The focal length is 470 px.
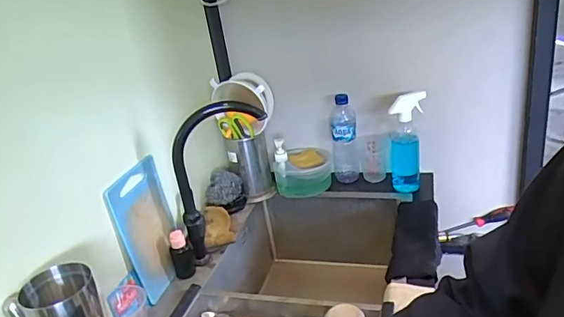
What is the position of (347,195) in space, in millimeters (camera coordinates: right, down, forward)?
(166, 94, 1180)

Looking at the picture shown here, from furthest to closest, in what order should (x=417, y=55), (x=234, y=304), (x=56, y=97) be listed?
1. (x=417, y=55)
2. (x=56, y=97)
3. (x=234, y=304)

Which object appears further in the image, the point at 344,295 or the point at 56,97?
the point at 344,295

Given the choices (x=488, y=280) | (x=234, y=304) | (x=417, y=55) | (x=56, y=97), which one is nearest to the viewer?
(x=488, y=280)

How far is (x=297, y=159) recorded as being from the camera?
4.113 ft

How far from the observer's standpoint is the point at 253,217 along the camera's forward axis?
1178mm

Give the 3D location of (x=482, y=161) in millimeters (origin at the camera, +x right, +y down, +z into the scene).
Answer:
(560, 8, 1288)

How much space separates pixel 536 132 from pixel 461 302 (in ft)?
2.712

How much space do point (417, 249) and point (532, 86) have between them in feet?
1.489

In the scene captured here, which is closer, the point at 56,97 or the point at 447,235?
the point at 56,97

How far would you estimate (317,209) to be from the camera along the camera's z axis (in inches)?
47.33

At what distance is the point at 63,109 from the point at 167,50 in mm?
298

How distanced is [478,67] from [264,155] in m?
0.606

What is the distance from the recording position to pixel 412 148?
1.133 metres

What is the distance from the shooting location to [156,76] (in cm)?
107.6

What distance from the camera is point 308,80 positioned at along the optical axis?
1.161m

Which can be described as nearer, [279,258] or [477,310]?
[477,310]

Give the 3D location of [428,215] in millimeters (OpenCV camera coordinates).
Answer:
(331, 130, 1047)

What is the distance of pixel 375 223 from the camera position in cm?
117.5

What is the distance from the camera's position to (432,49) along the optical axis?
1.189 m

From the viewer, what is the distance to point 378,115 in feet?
3.967

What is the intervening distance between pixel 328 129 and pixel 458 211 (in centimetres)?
42.8

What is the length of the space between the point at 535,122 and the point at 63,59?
1.021 metres
